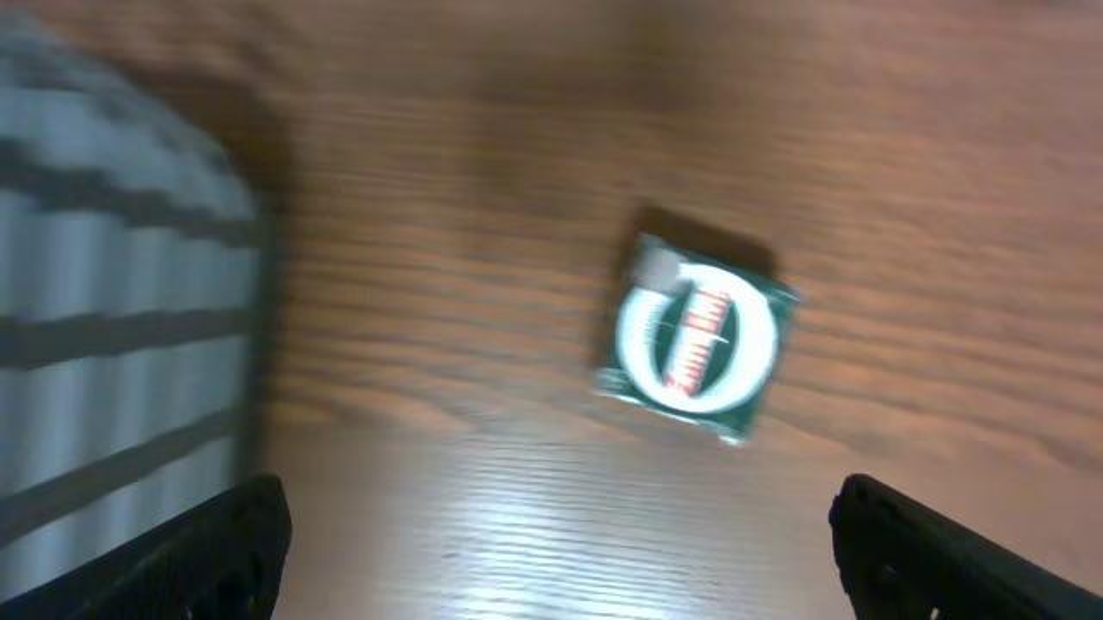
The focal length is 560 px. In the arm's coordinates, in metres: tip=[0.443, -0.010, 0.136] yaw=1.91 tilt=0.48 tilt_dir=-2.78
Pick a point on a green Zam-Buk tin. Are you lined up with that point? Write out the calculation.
Green Zam-Buk tin: pixel (702, 312)
Where the gripper would land: (558, 396)
Gap right in the picture ≈ 0.054 m
Gap up in the picture ≈ 0.036 m
Picture right, in the arm's axes = (cos(yaw), sin(yaw)) = (cos(1.91), sin(1.91)) = (-0.333, 0.943)
Picture up, in the arm's axes = (-sin(yaw), cos(yaw)) = (-0.943, -0.333)
Move = gap right × picture right + gap up × picture up = 0.054 × (-0.333, 0.943) + 0.036 × (-0.943, -0.333) = (-0.052, 0.039) m
New position = tip + move = (0.443, -0.010) + (-0.052, 0.039) = (0.391, 0.029) m
Distance to move = √((-0.052)² + 0.039²) = 0.065 m
Lined up (within 0.02 m)? 0.065 ≥ 0.02, so no
